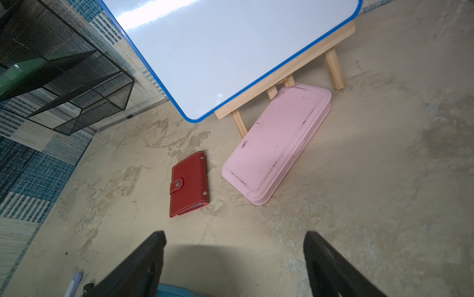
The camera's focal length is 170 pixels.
Reaching the whiteboard at 208,46 means the fingers travel 4.0 centimetres to the left, 10.1 centimetres up and 21.0 centimetres forward.
Only counting the approach direction, the red wallet at 188,187 is forward of the fingertip plane by 18.5 centimetres.
To be in line with the pink case at 255,168, the fingertips should slide 3.1 centimetres to the right.
To bring the tool in line with the wooden easel at 282,76, nudge it right.
The z-distance from the camera to the wooden easel at 282,76 is 24.7 centimetres.
The lateral correction needed for the red wallet at 188,187 is to the left.
